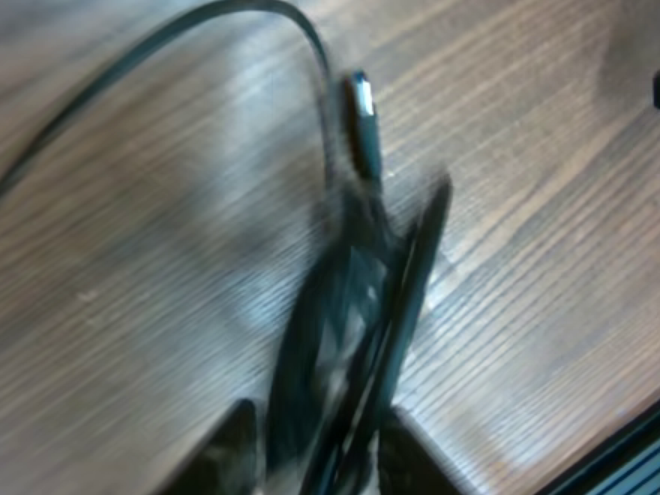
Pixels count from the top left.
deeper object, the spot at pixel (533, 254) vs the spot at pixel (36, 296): spot at pixel (533, 254)
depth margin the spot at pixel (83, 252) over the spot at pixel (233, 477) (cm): 11.1
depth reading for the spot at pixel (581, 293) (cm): 26.8
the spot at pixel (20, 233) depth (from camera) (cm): 16.9
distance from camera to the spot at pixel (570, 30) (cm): 20.9
